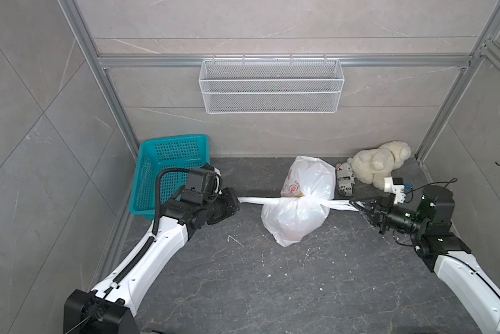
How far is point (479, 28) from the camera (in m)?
0.872
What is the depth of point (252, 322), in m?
0.827
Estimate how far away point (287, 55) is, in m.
0.921
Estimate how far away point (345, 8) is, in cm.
83.0
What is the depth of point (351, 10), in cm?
83.5
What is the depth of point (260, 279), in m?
0.905
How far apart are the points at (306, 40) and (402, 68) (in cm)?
33.9
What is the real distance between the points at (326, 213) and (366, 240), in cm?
29.7
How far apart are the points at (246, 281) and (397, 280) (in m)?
0.462
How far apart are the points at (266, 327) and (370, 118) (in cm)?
82.3
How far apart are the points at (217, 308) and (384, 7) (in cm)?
98.1
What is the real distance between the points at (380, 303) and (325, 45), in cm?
79.6
